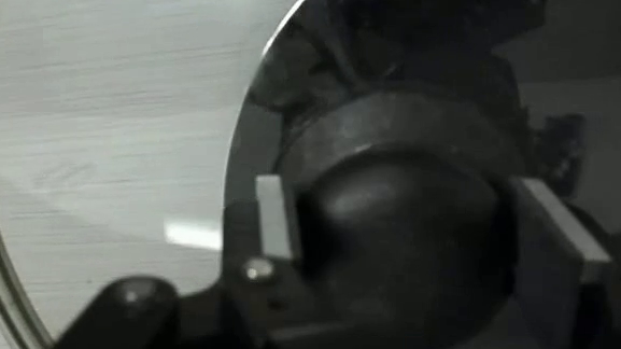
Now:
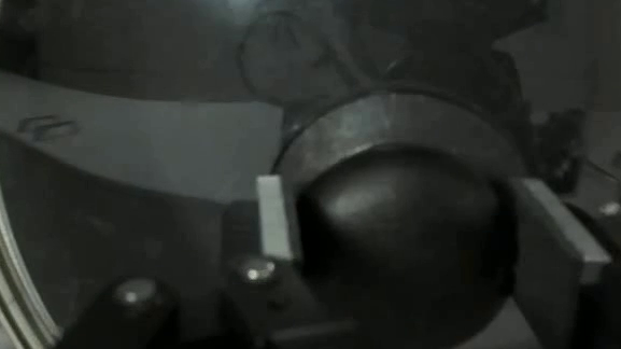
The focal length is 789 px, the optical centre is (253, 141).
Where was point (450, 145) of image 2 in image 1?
moved
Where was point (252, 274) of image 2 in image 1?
on the gripper
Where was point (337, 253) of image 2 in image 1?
moved
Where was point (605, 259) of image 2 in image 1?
on the gripper
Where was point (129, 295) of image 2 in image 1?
on the gripper
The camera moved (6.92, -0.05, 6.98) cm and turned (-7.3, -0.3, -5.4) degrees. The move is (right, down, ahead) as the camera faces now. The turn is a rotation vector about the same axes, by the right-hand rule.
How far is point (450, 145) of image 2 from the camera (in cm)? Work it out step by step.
In image 1: it moved, so can't triangulate
Depth ≈ 17.0 cm
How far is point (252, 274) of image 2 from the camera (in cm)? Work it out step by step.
In image 1: it moves with the camera, so can't triangulate
Depth ≈ 12.5 cm
